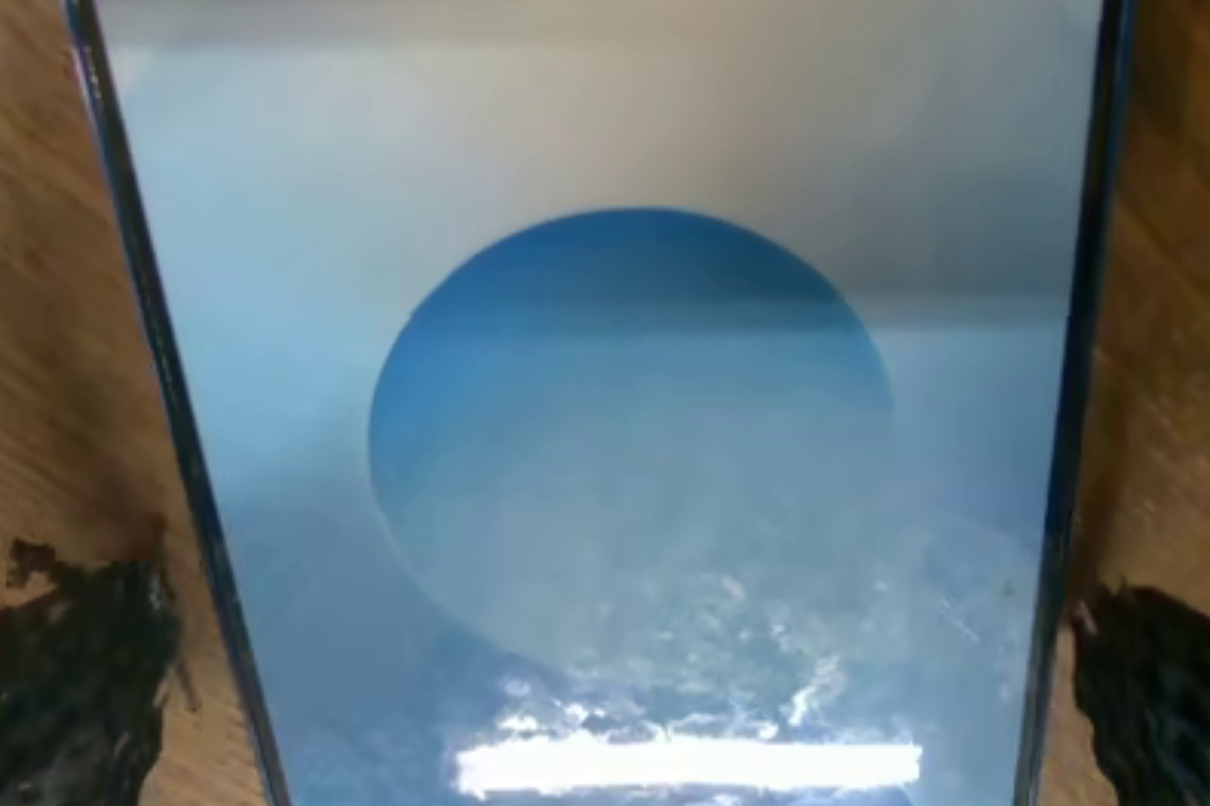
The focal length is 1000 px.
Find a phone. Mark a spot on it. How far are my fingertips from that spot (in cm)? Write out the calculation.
Where the fingertips would meet: at (635, 632), depth ≈ 9.5 cm
Phone: at (605, 105), depth ≈ 7.8 cm
Ahead = object depth − fingertip depth = 7.8 − 9.5 = -1.7 cm
Right of the fingertips ≈ -0.2 cm
Down from the fingertips ≈ -4.7 cm
Distance = √(ahead² + right² + down²) = √((-1.7)² + (-0.2)² + (-4.7)²) = 5.0 cm
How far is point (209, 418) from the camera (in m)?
0.09
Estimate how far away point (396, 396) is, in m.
0.09
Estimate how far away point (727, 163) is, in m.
0.08
